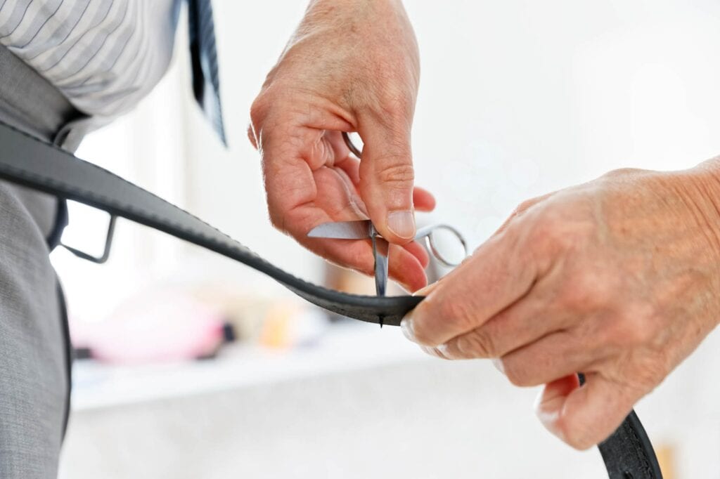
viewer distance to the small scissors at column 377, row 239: 56.1 centimetres
